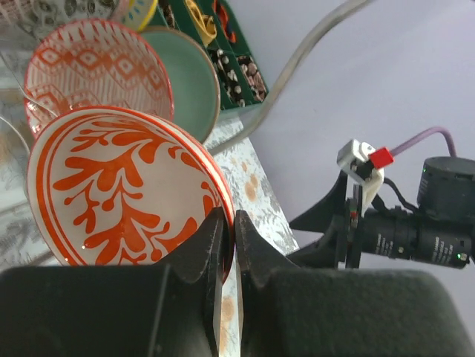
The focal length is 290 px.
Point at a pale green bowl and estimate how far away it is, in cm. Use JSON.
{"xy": [189, 85], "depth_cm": 27.0}
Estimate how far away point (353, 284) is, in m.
0.033
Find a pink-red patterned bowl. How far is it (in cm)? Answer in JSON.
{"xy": [96, 67], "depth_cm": 24.3}
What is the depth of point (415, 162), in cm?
58.7
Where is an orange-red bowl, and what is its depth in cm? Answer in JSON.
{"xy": [119, 190], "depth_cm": 16.4}
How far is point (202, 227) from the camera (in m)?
0.115
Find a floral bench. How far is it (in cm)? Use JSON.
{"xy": [256, 197], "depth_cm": 59.6}
